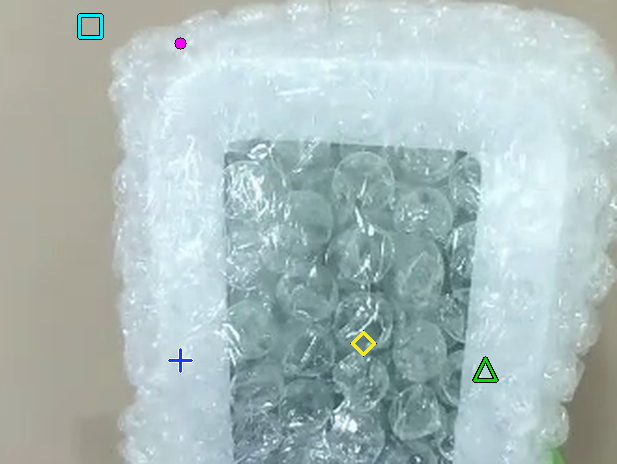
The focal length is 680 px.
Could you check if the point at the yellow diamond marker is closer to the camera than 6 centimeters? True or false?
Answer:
False.
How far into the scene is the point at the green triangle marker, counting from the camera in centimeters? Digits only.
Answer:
10.4
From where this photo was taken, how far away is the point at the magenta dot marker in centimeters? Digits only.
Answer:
10.4
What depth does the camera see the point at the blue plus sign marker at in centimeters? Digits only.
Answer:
11.0
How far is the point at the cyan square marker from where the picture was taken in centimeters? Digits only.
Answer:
17.5
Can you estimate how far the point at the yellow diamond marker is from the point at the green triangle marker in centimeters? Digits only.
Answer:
2.0
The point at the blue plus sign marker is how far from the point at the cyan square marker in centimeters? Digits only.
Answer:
10.9
